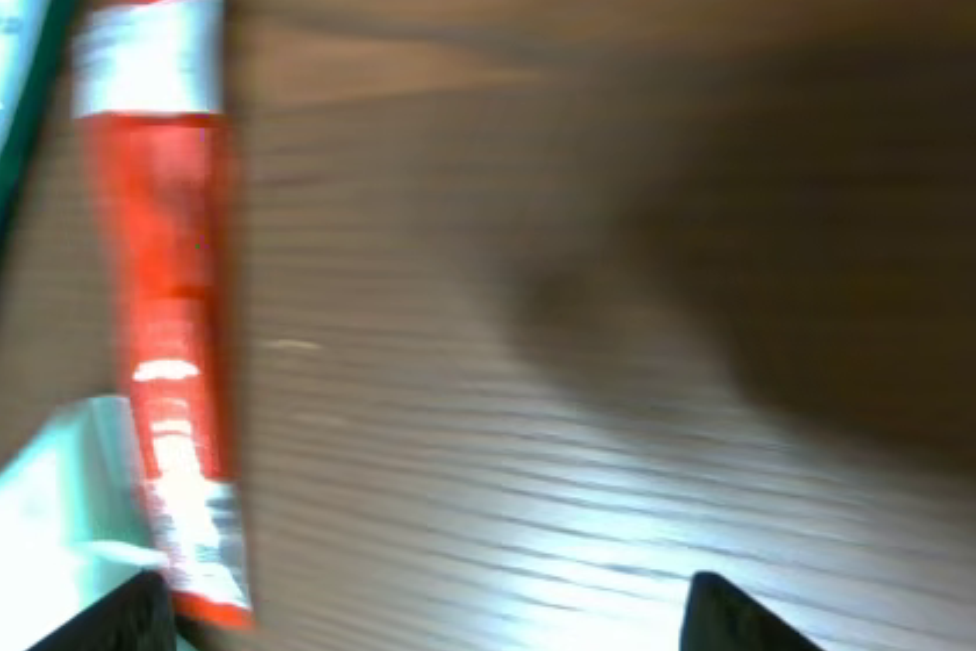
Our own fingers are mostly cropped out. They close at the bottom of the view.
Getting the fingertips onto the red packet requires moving six centimetres to the left, five centimetres up and ten centimetres forward.
